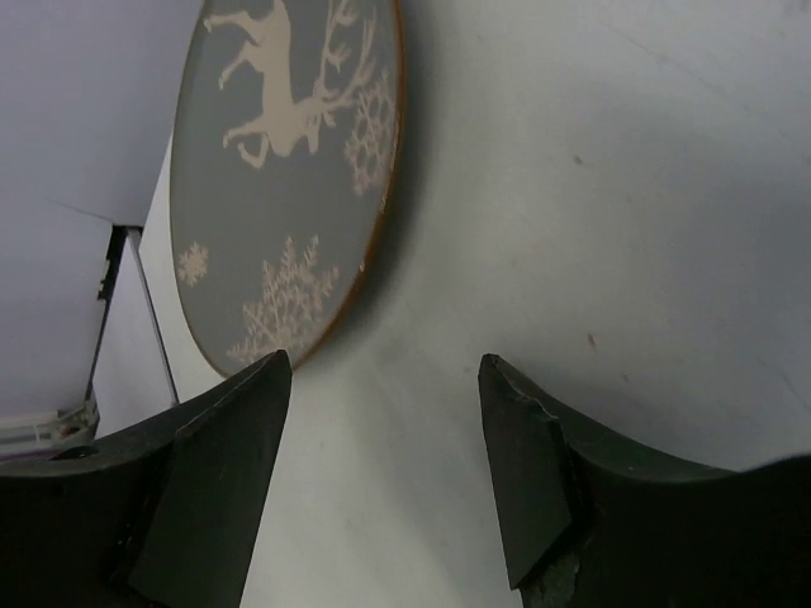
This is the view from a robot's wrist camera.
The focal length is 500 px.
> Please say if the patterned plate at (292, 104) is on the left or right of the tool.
Left
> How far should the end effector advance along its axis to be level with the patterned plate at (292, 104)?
~0.138 metres
